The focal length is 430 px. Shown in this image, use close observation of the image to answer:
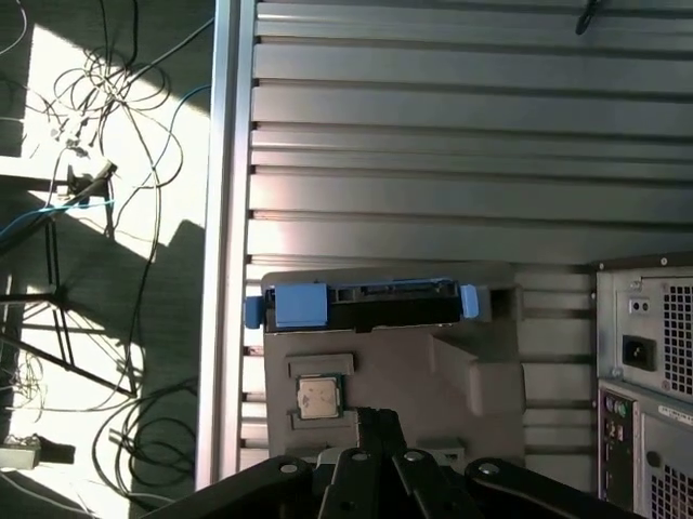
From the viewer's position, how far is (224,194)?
37.6 cm

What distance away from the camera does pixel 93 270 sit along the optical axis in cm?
119.8

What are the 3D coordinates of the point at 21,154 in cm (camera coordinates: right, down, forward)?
(-91.6, -31.3, 119.1)

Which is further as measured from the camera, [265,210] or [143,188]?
[143,188]

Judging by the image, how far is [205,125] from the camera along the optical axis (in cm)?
122.5

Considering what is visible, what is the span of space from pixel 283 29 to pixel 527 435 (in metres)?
0.42

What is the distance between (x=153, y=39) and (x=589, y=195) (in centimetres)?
128.5

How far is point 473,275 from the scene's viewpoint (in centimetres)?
37.1

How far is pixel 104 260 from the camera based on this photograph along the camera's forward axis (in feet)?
3.94

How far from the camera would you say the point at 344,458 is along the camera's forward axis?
0.11 meters

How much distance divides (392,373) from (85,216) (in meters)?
1.17

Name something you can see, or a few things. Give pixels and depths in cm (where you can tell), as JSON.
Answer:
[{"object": "grey fixture", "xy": [454, 378]}, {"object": "square chip", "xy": [317, 397], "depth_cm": 35.0}, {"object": "disk", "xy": [368, 306], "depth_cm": 21.9}, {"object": "computer case", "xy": [650, 357], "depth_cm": 32.2}, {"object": "slatted metal table", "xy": [434, 131], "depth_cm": 38.4}]

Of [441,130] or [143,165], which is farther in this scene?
[143,165]

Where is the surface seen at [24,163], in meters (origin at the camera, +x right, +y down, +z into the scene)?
(-0.869, -0.274, 1.142)

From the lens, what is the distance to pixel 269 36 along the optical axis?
1.264ft

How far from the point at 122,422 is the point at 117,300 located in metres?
0.34

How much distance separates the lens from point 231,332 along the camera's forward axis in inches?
14.69
